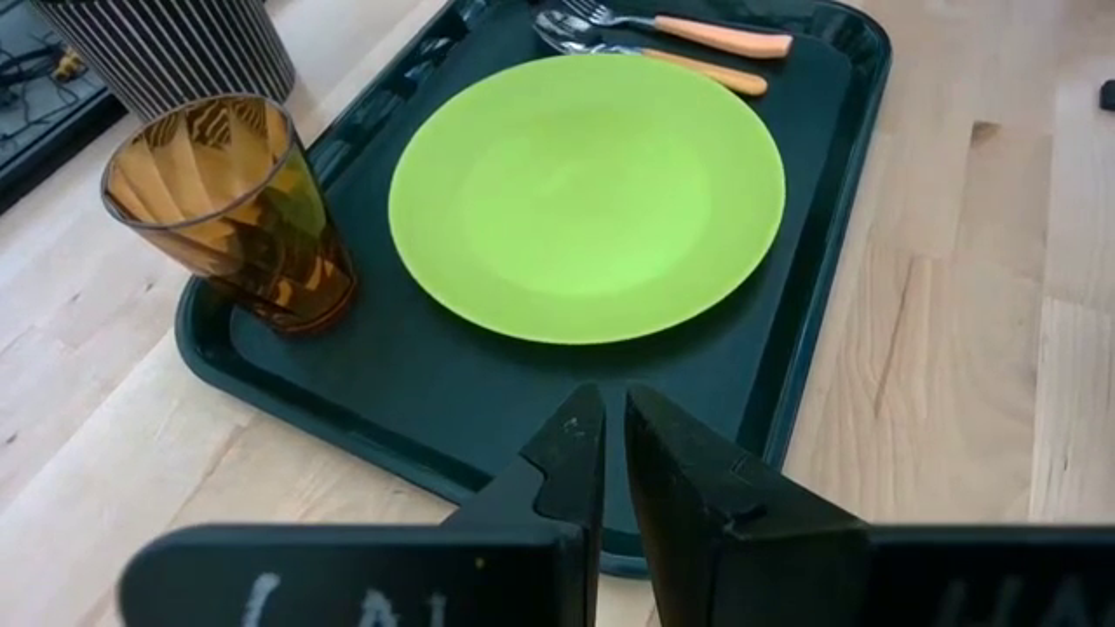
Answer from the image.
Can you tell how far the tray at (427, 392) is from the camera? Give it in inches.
It's about 12.3 in away.
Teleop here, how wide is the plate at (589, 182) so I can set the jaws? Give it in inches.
9.6 in
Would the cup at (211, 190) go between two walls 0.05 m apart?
no
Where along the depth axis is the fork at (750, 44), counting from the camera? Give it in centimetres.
About 42.3 cm from the camera.
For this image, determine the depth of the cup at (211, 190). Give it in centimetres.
Somewhere near 30.9 cm.
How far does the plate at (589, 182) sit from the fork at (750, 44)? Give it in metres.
Somewhere around 0.177 m.
